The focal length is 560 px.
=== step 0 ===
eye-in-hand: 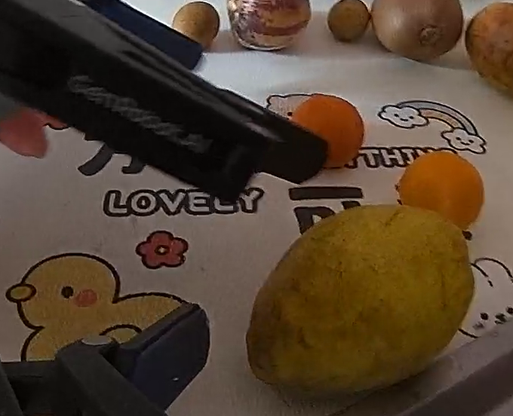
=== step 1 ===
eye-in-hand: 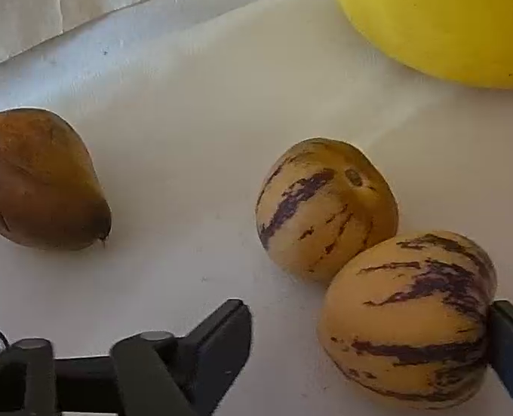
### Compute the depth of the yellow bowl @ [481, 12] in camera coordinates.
Somewhere near 19.8 centimetres.

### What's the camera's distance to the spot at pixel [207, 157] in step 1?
I'd estimate 24.0 centimetres.

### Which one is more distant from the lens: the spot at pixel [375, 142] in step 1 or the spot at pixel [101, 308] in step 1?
The farther one is the spot at pixel [375, 142] in step 1.

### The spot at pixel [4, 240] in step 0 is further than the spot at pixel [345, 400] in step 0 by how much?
The gap is 4.2 centimetres.

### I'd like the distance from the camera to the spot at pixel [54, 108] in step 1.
Maybe 27.7 centimetres.

